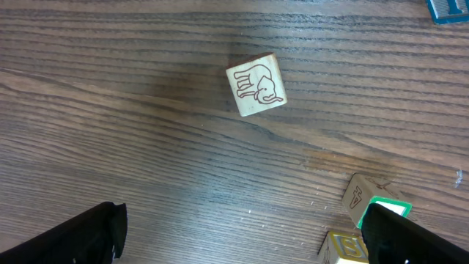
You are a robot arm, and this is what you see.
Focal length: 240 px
Question: lateral offset of the pale elephant cube from the end effector's fingertips. Use millimetres.
Answer: Right 13 mm.

Question: vertical offset of the pale elephant cube from the tool axis in the gripper frame? Use millimetres.
Answer: Up 35 mm.

Question: Measured only along the gripper's pointing direction, how far away from the fingertips is the pale elephant cube? Use millimetres.
Answer: 66 mm.

